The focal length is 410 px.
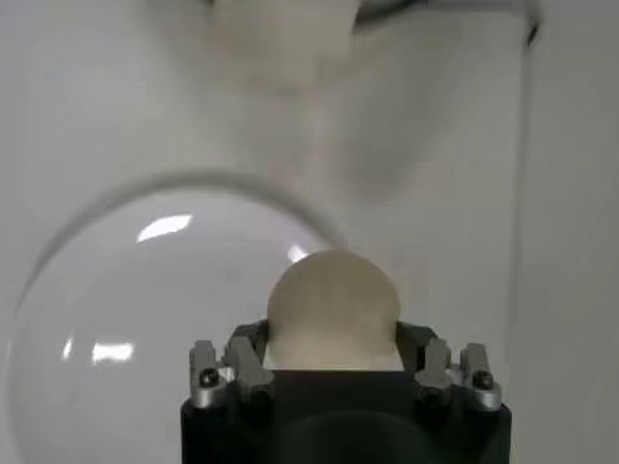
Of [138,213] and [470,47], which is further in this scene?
[470,47]

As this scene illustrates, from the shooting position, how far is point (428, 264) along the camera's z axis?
0.433 meters

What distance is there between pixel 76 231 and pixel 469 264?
15.09 inches

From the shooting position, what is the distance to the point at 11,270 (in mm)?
352

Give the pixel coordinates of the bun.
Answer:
(333, 303)

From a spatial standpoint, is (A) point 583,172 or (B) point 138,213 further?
(A) point 583,172

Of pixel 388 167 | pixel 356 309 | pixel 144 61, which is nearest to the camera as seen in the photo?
pixel 356 309

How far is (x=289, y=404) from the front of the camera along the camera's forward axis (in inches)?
5.66

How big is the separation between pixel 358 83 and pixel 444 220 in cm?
16.8

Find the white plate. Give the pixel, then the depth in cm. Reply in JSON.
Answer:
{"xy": [120, 328], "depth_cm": 36.1}

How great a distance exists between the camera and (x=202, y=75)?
391mm

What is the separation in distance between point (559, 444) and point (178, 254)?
0.426 meters

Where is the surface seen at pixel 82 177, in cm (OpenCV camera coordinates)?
(-20.1, -4.9, 36.6)

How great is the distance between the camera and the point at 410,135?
1.422ft

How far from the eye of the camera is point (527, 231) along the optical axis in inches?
18.02

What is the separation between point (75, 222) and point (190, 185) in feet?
0.341

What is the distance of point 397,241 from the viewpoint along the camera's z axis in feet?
1.400

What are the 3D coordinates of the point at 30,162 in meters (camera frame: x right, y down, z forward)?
(-0.242, -0.061, 0.358)

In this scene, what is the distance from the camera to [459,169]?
444 mm
